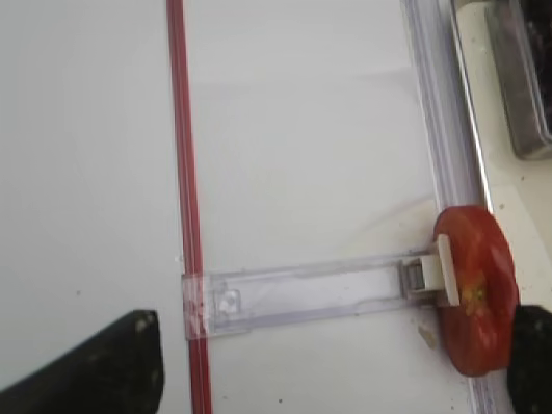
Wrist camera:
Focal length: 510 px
To be in line with the tomato slice, the fingertips should slide 7.4 cm to the right.
Ignoring sideways offset, the tomato slice is ahead of the fingertips along the approach axis by 12.3 cm.
